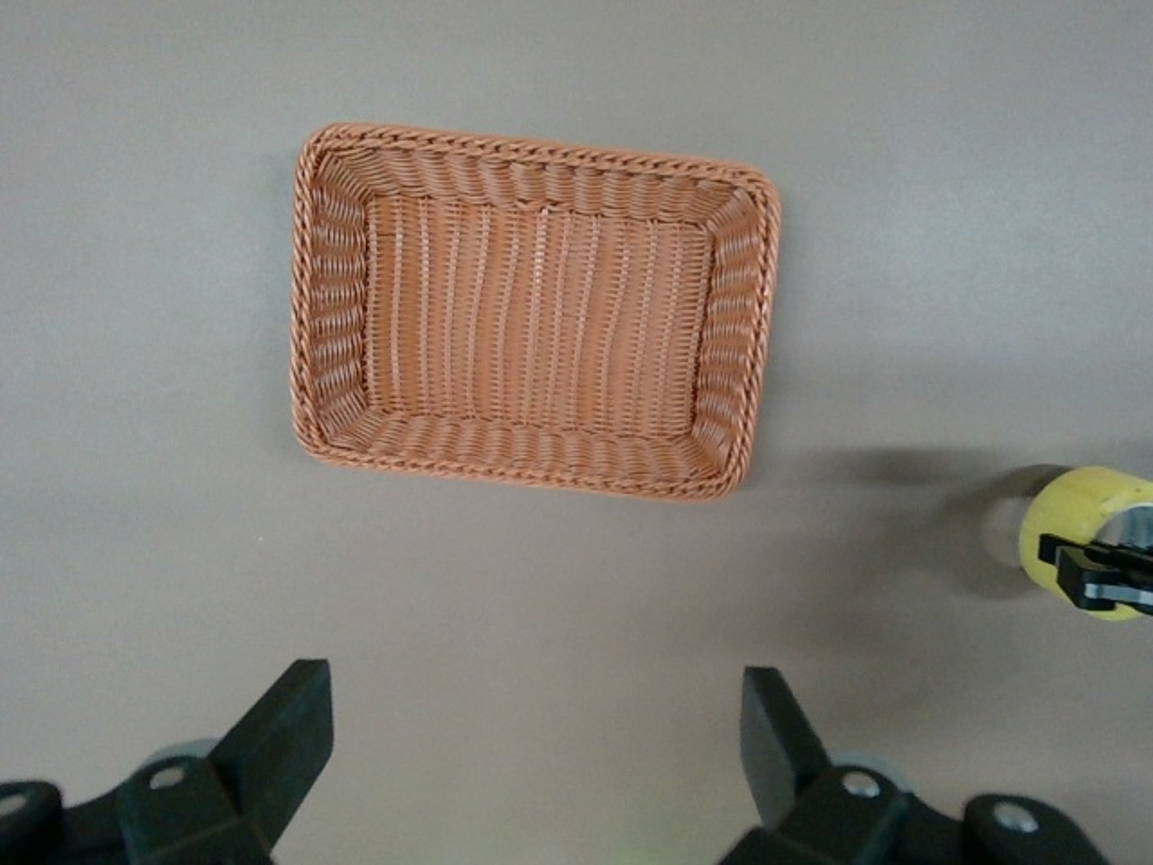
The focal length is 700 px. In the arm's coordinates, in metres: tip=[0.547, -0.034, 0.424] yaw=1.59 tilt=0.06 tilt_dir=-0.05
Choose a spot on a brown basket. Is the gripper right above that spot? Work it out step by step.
Brown basket: at (523, 310)
Going straight down, the gripper lands at: (571, 443)
Offset right in the image: about -0.036 m
Offset up in the image: about 0.106 m
Image right, in the arm's axes = (cos(yaw), sin(yaw)) = (cos(1.59), sin(1.59)) = (-0.019, 1.000)
Image up, in the arm's axes = (-sin(yaw), cos(yaw)) = (-1.000, -0.019)
Move = offset right * image right + offset up * image up = -0.036 * (-0.019, 1.000) + 0.106 * (-1.000, -0.019) = (-0.105, -0.038) m
Goal = tip + move = (0.547, -0.034) + (-0.105, -0.038) = (0.442, -0.072) m
Distance to move = sqrt((-0.105)^2 + (-0.038)^2) = 0.112 m
Lined up (within 0.02 m)? 0.112 >= 0.02, so no
